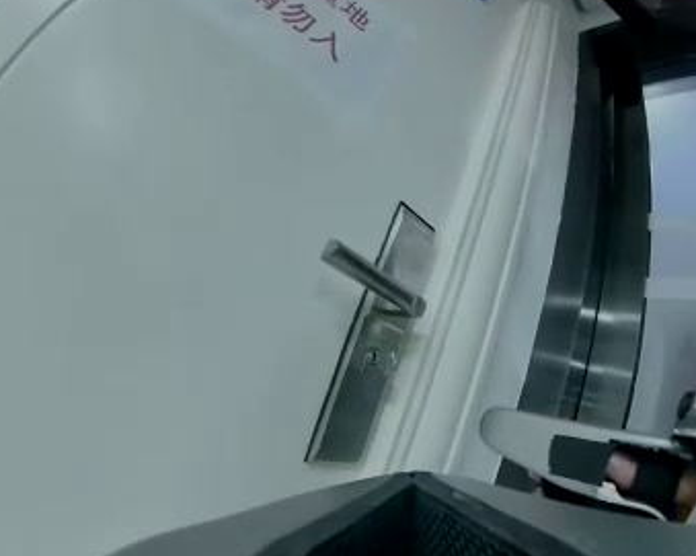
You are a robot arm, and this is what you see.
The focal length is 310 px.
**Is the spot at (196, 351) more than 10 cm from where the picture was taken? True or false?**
True

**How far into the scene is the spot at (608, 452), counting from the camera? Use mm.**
88 mm

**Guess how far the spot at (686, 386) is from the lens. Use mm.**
350 mm

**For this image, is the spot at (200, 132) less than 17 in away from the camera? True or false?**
True

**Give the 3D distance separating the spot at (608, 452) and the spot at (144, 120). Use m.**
0.398 m

